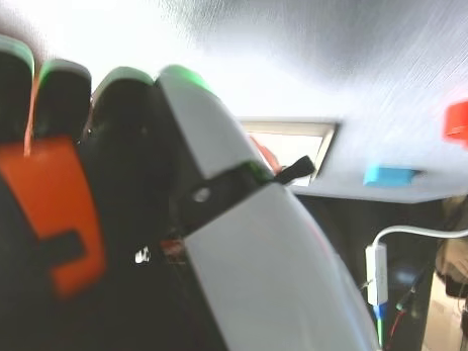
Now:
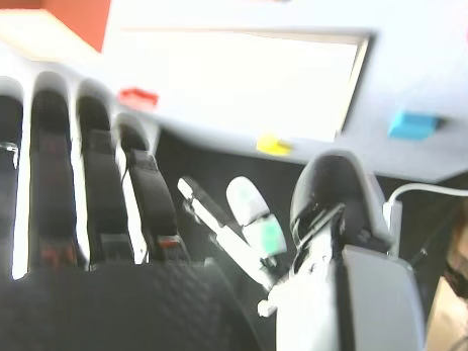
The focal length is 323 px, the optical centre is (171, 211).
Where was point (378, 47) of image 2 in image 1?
[345, 130]
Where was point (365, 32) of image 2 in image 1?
[330, 121]
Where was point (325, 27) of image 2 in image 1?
[286, 120]
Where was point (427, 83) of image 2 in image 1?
[399, 151]
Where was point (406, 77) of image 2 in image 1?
[378, 147]
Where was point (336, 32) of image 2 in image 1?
[297, 123]
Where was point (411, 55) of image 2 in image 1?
[381, 135]
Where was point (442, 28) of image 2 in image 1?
[412, 120]
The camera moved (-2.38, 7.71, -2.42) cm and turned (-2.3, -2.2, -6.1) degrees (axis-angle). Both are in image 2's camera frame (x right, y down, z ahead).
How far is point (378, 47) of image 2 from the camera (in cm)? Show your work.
Match in image 1: (345, 130)
Lens distortion: too large to triangulate
Depth ≈ 24.6 cm
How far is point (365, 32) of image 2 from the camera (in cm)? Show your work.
Match in image 1: (330, 121)
Lens distortion: too large to triangulate
Depth ≈ 23.1 cm
